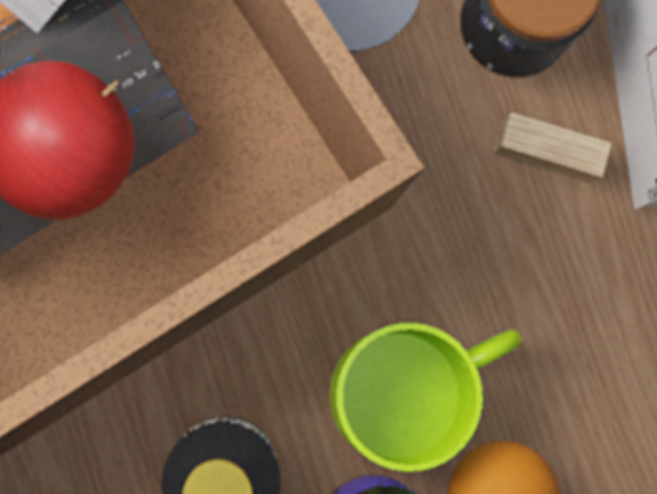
Question: Compute the depth of the block at (552,148) in camera coordinates.
(A) 0.322 m
(B) 0.880 m
(C) 0.532 m
(D) 1.454 m
Answer: B

Question: Compute the depth of pixel (433,337) in camera coordinates.
(A) 0.469 m
(B) 0.844 m
(C) 2.730 m
(D) 1.517 m
Answer: B

Question: Compute the depth of pixel (604,41) in camera coordinates.
(A) 0.608 m
(B) 0.920 m
Answer: B

Question: Compute the depth of pixel (162,173) in camera coordinates.
(A) 3.373 m
(B) 1.393 m
(C) 0.895 m
(D) 2.167 m
Answer: C

Question: Compute the depth of pixel (427,364) in camera coordinates.
(A) 0.508 m
(B) 0.892 m
(C) 1.565 m
(D) 2.748 m
Answer: B

Question: Compute the depth of pixel (362,400) in camera coordinates.
(A) 3.097 m
(B) 1.658 m
(C) 5.786 m
(D) 0.888 m
Answer: D

